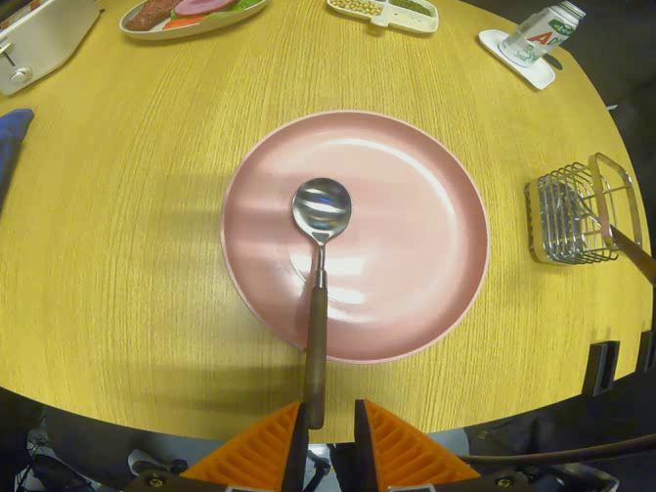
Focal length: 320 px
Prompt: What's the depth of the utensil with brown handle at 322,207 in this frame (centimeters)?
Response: The utensil with brown handle at 322,207 sits about 21.7 centimeters away.

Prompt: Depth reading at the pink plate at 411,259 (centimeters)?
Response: It's 24.4 centimeters away.

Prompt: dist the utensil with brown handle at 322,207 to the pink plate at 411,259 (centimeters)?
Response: Just about 8.4 centimeters.

